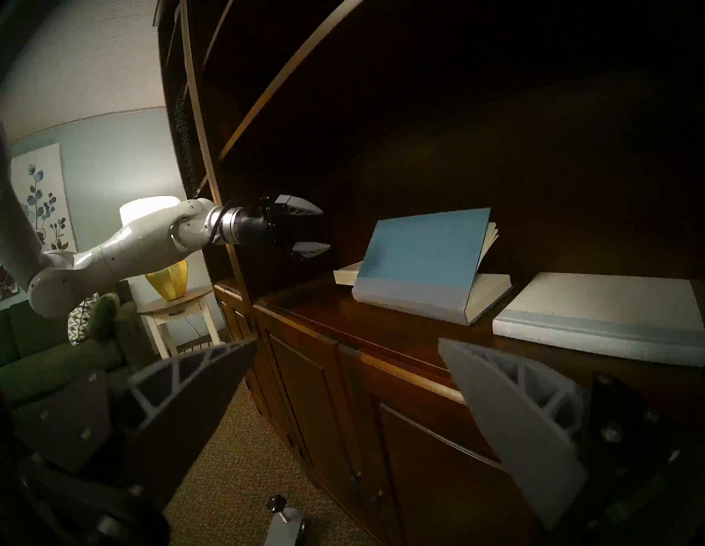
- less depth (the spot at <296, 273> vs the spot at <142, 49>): the spot at <296, 273>
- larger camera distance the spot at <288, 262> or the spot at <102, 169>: the spot at <102, 169>
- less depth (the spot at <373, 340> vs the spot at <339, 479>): the spot at <373, 340>
